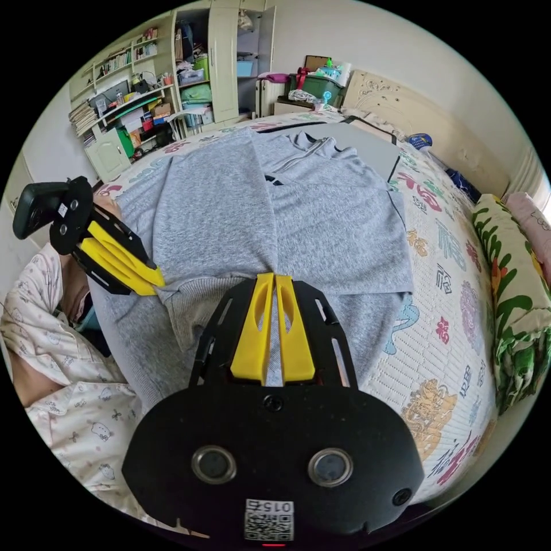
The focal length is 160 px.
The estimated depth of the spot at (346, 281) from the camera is 26cm.
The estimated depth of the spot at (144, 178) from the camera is 41cm.
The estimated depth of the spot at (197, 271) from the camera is 25cm.
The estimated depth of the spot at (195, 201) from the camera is 33cm.
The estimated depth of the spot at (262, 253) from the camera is 27cm.
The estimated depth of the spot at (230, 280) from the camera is 25cm.
